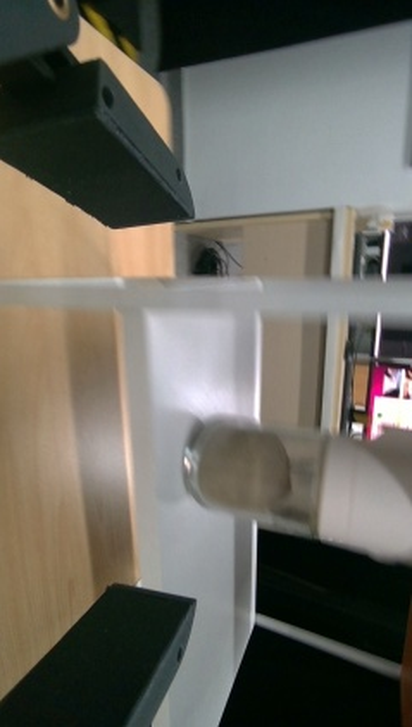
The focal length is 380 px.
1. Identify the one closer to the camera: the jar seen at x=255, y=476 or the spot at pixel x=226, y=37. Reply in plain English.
The jar seen at x=255, y=476, by the look of it.
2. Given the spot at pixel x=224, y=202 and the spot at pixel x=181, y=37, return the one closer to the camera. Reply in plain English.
The spot at pixel x=181, y=37 is nearer the lens.
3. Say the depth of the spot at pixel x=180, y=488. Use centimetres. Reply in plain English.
The depth is 22.1 cm.
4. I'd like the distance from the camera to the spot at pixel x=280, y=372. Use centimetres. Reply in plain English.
About 150.5 cm from the camera.
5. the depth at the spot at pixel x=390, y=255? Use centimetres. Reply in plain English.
Maybe 150.5 cm.
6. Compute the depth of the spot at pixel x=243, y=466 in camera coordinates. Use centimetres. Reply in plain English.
Roughly 21.9 cm from the viewpoint.
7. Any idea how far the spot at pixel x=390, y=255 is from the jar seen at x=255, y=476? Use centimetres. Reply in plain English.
Straight line: 155.7 cm.
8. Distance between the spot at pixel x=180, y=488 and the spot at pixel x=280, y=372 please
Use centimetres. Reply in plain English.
Just about 132.2 cm.
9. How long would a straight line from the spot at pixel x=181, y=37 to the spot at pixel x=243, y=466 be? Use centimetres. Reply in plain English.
Around 137.7 cm.
